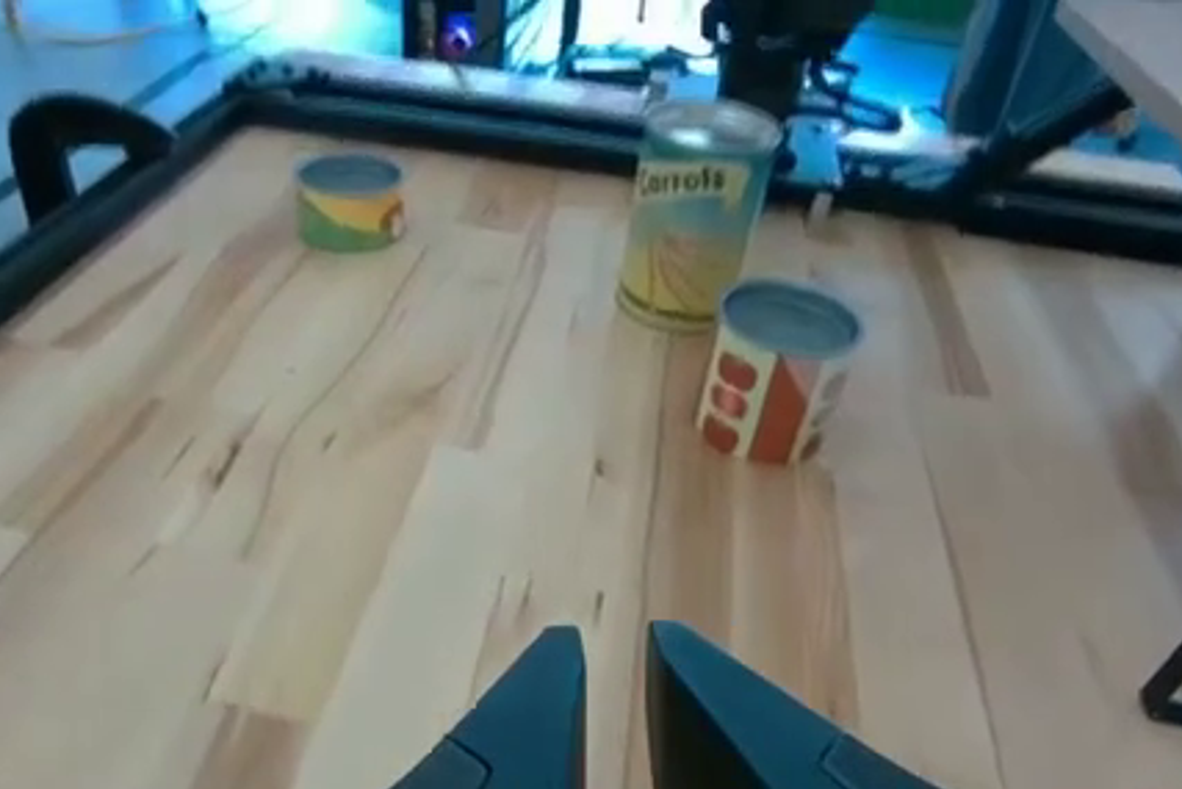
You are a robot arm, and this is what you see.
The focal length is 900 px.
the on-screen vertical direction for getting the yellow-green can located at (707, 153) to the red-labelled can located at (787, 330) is down
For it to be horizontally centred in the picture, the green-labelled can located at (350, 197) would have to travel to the right.
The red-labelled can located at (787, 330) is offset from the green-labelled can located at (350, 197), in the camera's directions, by 210 mm to the right, 99 mm down and 121 mm back.
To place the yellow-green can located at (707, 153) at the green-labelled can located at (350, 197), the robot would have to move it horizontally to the left in the image.
